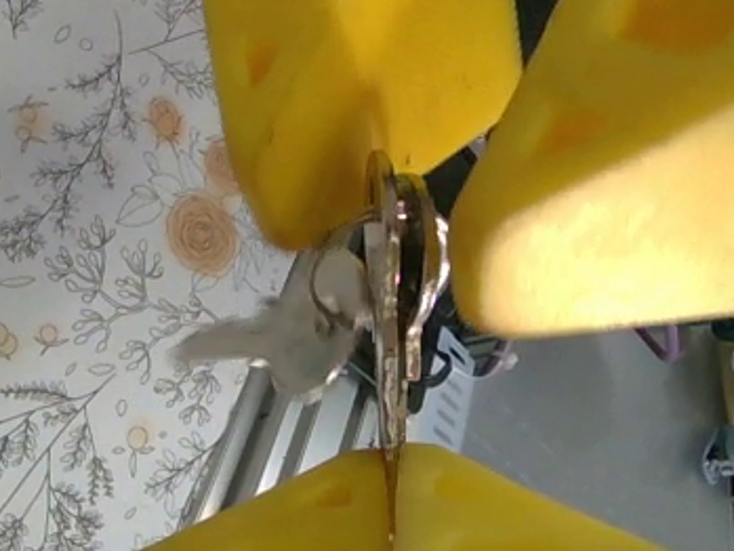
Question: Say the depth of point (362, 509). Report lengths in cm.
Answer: Approx. 7.9 cm

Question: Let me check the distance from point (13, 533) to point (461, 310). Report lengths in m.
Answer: Approx. 0.268 m

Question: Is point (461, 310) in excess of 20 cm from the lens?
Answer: Nope

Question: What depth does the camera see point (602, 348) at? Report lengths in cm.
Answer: Approx. 64.8 cm

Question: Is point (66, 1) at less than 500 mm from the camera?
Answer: Yep

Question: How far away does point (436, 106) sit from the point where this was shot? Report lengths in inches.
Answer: Approx. 4.2 in

